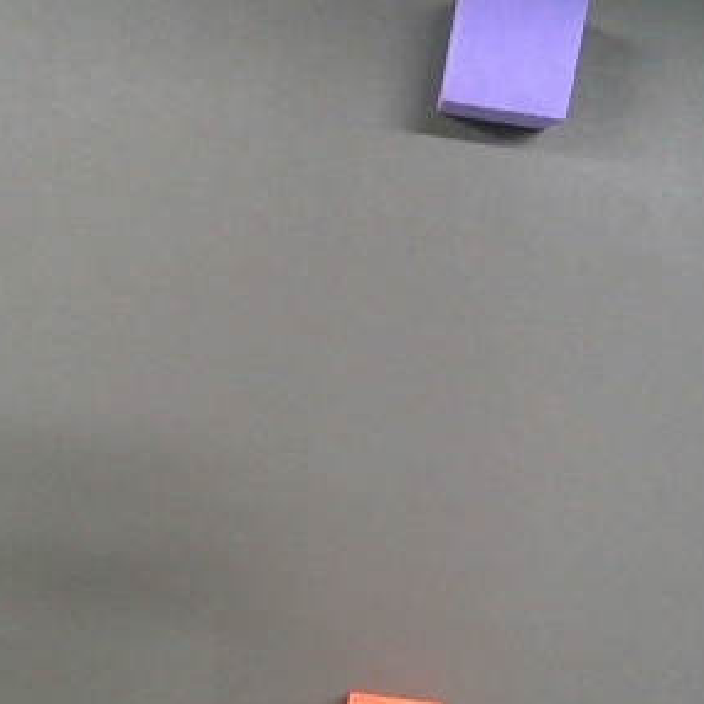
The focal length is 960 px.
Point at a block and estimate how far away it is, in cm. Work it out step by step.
Location: (518, 33)
Opposite edges: (452, 41), (578, 64)
Apparent size = √((578 − 452)² + (64 − 41)²) = 128 px
Actual size ≈ 6.2 cm
Distance = focal length × actual size / apparent size = 960 × 6.2 / 128 = 46.5 cm
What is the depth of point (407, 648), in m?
0.596
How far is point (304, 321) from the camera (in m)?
0.555
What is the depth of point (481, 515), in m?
0.573
